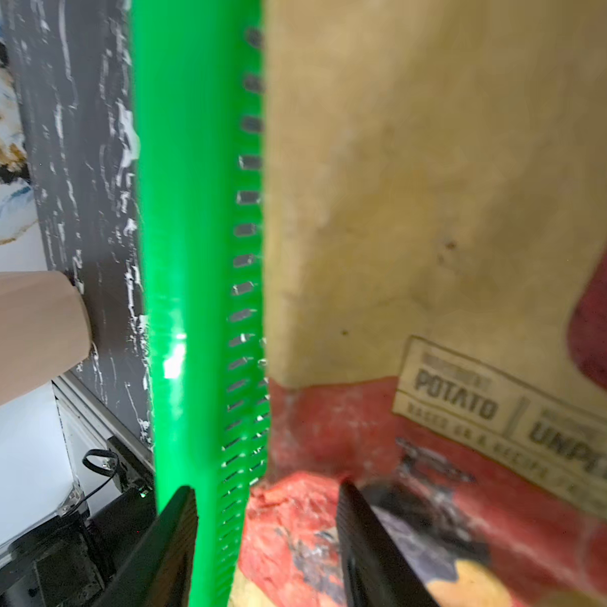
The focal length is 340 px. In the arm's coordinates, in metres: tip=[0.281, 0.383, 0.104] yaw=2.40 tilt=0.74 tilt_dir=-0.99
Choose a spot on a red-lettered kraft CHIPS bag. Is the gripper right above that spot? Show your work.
Red-lettered kraft CHIPS bag: pixel (516, 199)
Going straight down, the gripper lands at: (312, 460)
Gap right in the picture ≈ 0.040 m
Gap up in the picture ≈ 0.076 m
Picture right, in the arm's axes = (cos(yaw), sin(yaw)) = (cos(2.40), sin(2.40)) = (-0.737, 0.675)
Picture up, in the arm's axes = (-sin(yaw), cos(yaw)) = (-0.675, -0.737)
Move = gap right × picture right + gap up × picture up = 0.040 × (-0.737, 0.675) + 0.076 × (-0.675, -0.737) = (-0.081, -0.029) m
Goal = tip + move = (0.281, 0.383) + (-0.081, -0.029) = (0.200, 0.354) m
Length of the move = √((-0.081)² + (-0.029)²) = 0.086 m
Lined up (within 0.02 m)? 0.086 ≥ 0.02, so no
